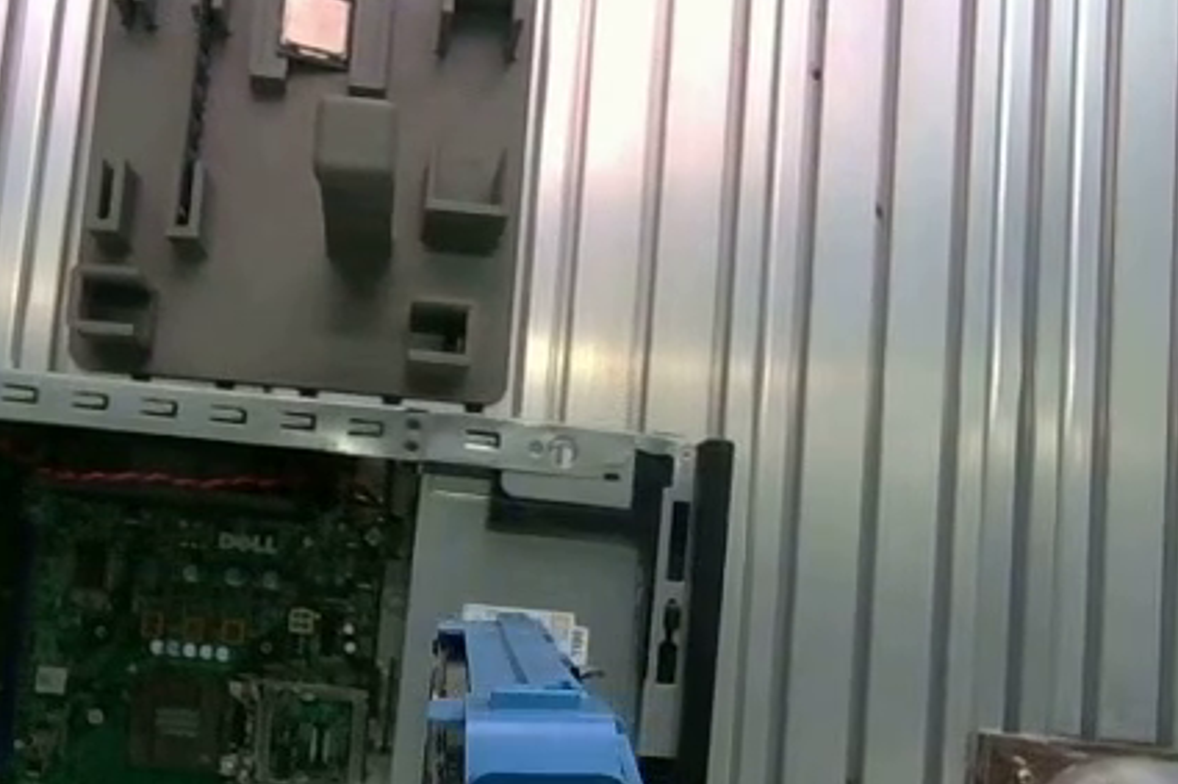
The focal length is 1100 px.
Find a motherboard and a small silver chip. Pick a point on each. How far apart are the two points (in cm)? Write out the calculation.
Motherboard: at (103, 763), depth: about 49.0 cm
Small silver chip: at (320, 15), depth: about 52.6 cm
Offset in the image plane: about 36.2 cm
Depth offset = 52.6 - 49.0 = 3.6 cm
Total distance = sqrt(offset in the image plane^2 + depth offset^2) = sqrt(36.2^2 + 3.6^2) = 36.4 cm
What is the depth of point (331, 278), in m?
0.524
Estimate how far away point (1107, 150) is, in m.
0.567
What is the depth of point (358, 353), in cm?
52.3
